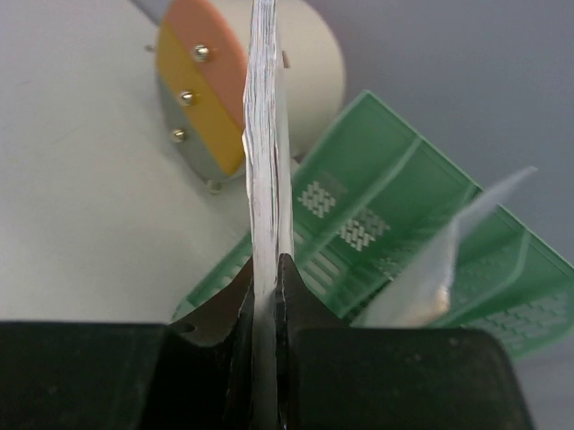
Input: What's the camera's distance to the spot at pixel (103, 320)?
a: 1.171 m b: 0.715 m c: 0.437 m
Output: c
Input: Which is nearer to the camera, would you say: the spot at pixel (300, 313) or the spot at pixel (219, 157)?
a: the spot at pixel (219, 157) b: the spot at pixel (300, 313)
Output: b
Input: From the camera's viewpoint, is the spot at pixel (531, 148) closer in than the spot at pixel (243, 206)?
a: Yes b: No
Output: a
Input: Work out how far the spot at pixel (396, 261) is from the camera's viewpoint.
a: 0.296 m b: 0.478 m
Output: b
